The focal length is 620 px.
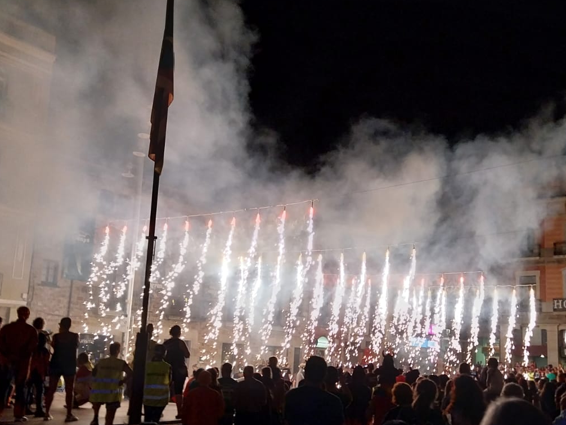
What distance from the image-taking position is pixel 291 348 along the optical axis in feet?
123

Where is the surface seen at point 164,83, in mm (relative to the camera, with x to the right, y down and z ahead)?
(-1714, -1855, 9112)

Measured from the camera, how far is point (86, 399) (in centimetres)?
1324

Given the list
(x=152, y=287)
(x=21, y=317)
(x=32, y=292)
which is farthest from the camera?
(x=152, y=287)

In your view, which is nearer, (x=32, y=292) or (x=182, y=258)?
(x=32, y=292)

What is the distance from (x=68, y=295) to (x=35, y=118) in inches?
268

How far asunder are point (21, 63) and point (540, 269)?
92.0 ft

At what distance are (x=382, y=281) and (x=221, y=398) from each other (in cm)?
3062

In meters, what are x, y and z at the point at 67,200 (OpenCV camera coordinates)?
(-8.27, -0.46, 24.27)

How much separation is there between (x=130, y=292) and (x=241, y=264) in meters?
10.8

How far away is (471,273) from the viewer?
3566 centimetres

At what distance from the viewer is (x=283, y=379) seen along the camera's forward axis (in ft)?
38.4

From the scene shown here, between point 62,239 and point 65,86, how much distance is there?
5.75 meters

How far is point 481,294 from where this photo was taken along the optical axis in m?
32.7

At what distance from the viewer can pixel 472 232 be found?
3538cm

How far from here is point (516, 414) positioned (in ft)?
6.57

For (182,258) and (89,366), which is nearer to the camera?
(89,366)

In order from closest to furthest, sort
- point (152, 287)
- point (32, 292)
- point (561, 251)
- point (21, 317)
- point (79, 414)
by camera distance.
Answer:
point (21, 317) → point (79, 414) → point (32, 292) → point (152, 287) → point (561, 251)

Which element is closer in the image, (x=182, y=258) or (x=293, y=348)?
(x=182, y=258)

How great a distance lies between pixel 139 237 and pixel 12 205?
4.56 m

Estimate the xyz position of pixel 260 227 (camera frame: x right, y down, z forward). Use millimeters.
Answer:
(-1039, 683, 28668)

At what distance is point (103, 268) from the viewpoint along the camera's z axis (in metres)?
26.2

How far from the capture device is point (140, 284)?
95.9 feet
